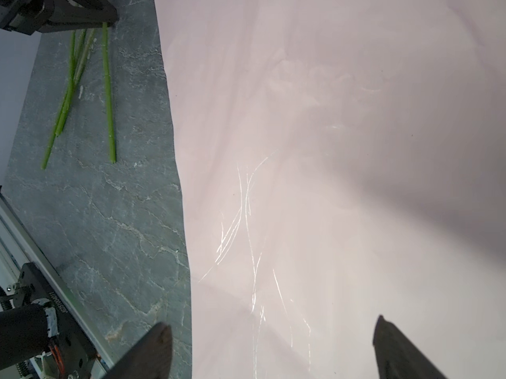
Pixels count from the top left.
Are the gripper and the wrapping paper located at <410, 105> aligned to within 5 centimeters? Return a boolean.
False

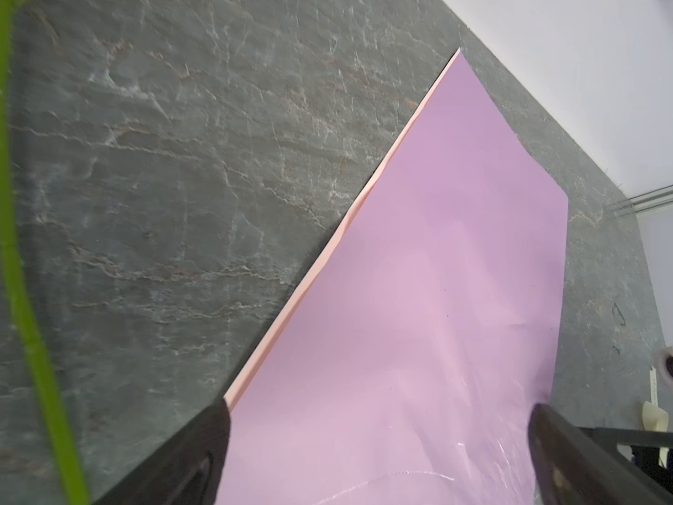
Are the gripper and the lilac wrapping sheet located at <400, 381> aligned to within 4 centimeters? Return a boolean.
False

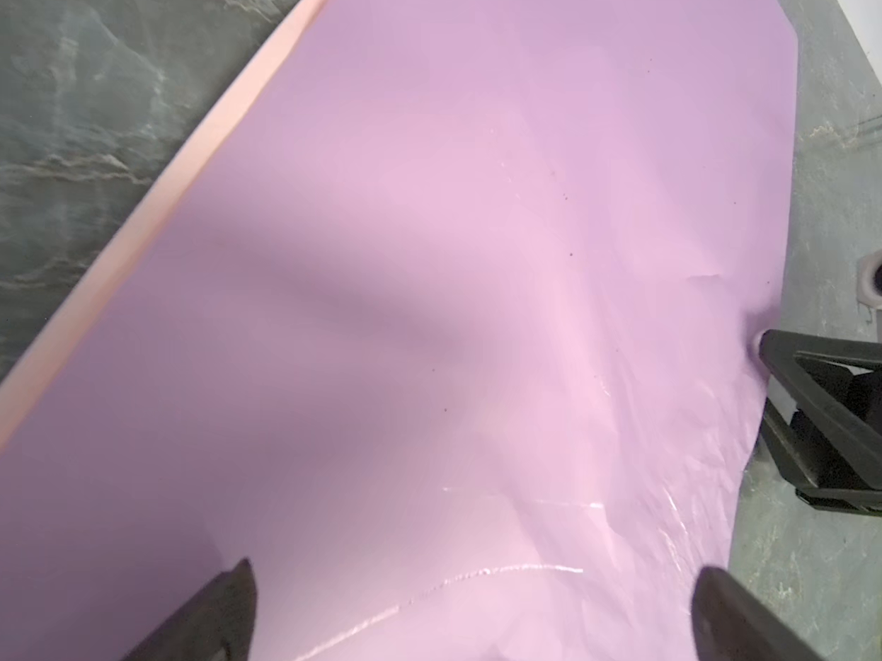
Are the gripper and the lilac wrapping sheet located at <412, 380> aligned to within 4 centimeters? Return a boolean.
True

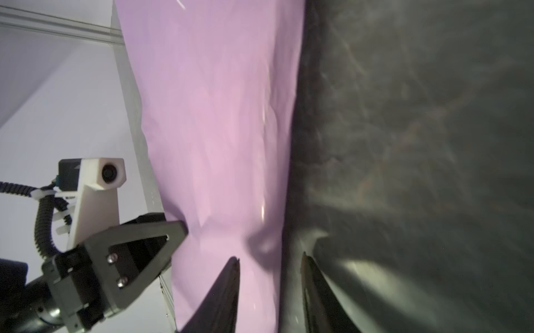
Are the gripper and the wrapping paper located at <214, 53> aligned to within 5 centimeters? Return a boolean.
False

